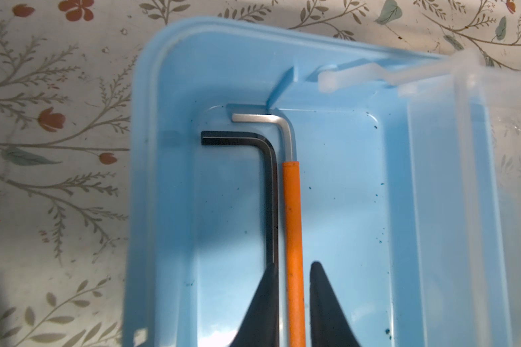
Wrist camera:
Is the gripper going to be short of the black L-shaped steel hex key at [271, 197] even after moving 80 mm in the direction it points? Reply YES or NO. NO
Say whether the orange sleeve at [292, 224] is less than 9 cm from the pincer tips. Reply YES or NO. YES
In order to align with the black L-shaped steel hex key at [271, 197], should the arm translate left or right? left
